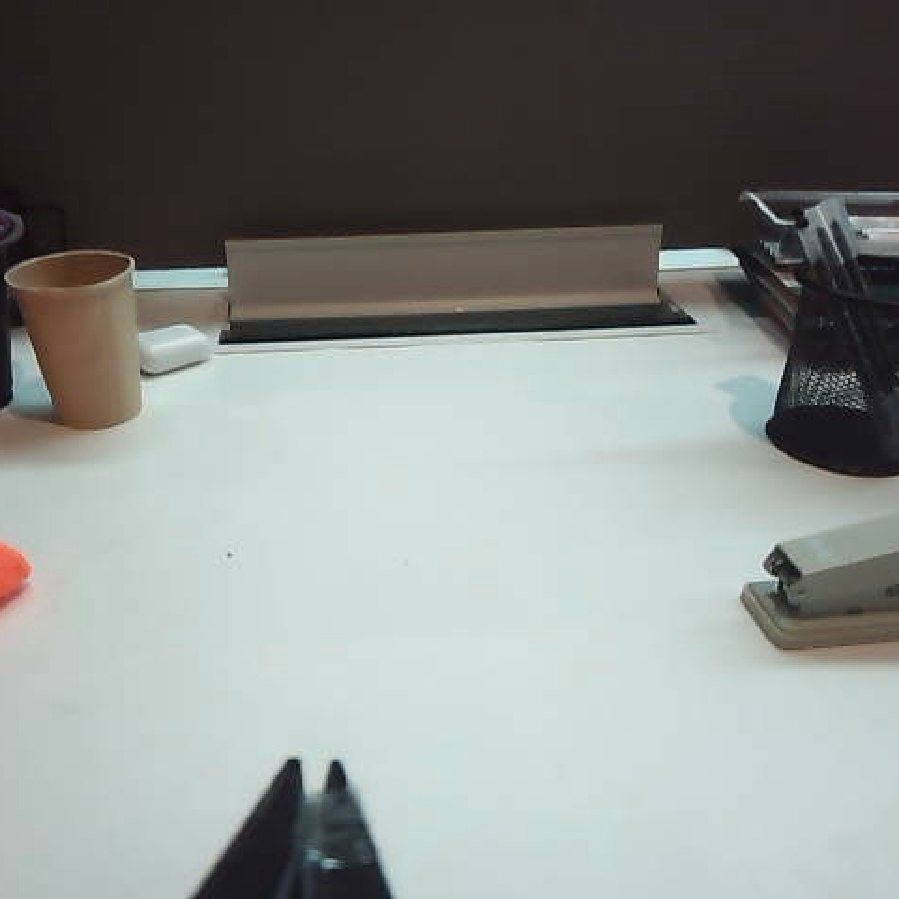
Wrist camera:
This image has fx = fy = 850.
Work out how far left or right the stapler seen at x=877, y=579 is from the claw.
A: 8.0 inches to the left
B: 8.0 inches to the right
B
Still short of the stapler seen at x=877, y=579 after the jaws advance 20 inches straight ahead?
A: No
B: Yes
A
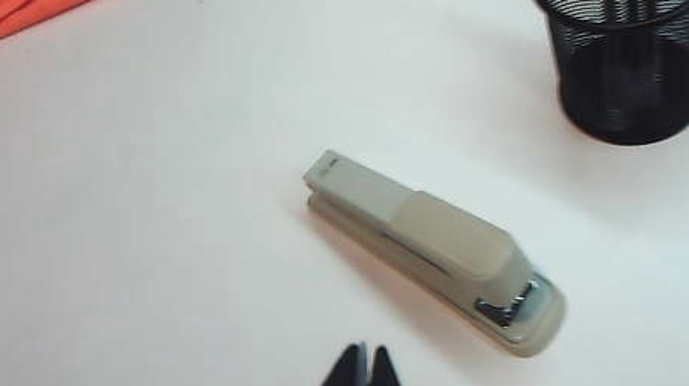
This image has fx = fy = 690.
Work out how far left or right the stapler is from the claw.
0.2 inches to the right
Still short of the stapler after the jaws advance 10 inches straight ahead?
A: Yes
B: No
B
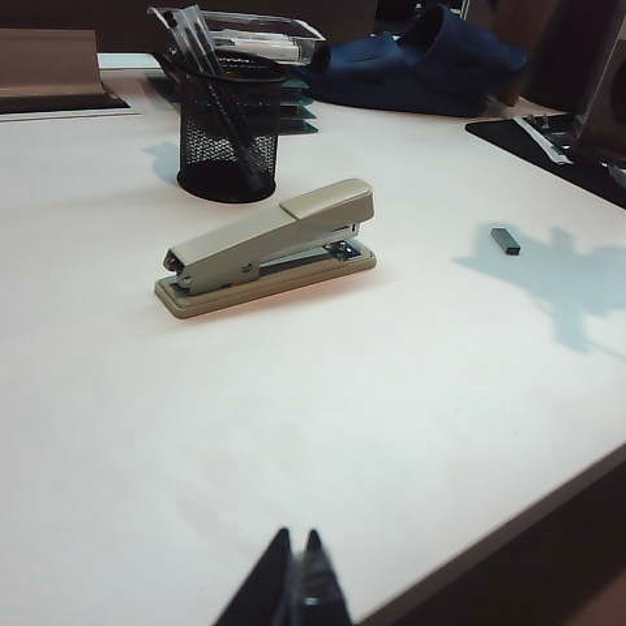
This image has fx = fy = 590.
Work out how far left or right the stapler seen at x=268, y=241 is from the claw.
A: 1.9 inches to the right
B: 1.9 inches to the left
B
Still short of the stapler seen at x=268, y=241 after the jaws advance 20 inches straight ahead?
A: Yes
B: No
B
